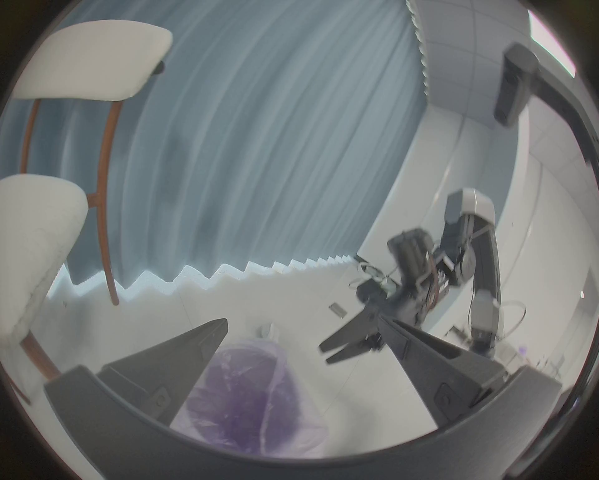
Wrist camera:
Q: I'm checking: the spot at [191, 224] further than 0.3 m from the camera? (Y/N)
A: Y
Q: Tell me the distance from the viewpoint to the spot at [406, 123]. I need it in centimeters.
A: 120.9 cm
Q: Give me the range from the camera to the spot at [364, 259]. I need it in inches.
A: 84.4 in
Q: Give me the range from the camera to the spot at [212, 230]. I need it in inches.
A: 23.7 in
